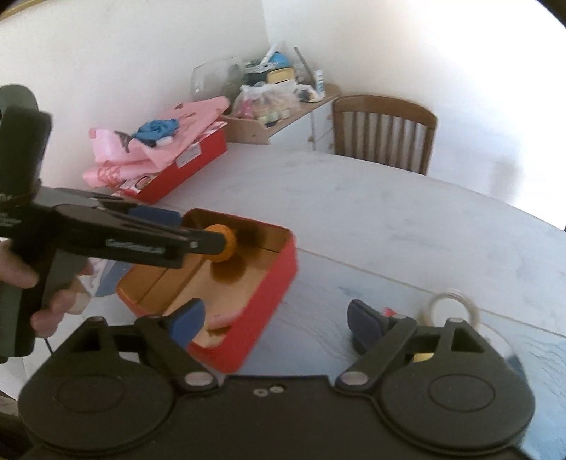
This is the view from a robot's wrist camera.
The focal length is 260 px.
**How far is the spot at 277,88 away from the spot at 394,200? Report lengths in inches. Tell me briefly.**
Around 21.5 inches.

**i need the depth for the spot at 277,88
Report lengths in inches. Tell me briefly.**
Its depth is about 29.0 inches.

**What depth does the camera see the spot at 290,20 at? Report lengths in inches. Tell me briefly.**
Maybe 34.6 inches.

**How far back from the lens is the spot at 229,345? Report lengths in inches. Tell me briefly.**
Maybe 9.5 inches.

**Say how far the spot at 399,70 is from the spot at 241,114. Report lengths in inches. Tell me briefly.**
Looks like 27.3 inches.

**The spot at 208,341 vs the spot at 399,70: is the first one nearer the camera?**
yes

**Q: distance between the spot at 208,341 and the spot at 229,345? Report lengths in inches. Tell me briefly.**
Around 2.7 inches, point to point.

**Give me the depth of the spot at 241,114. Report lengths in inches. Tell me briefly.**
28.4 inches or so.

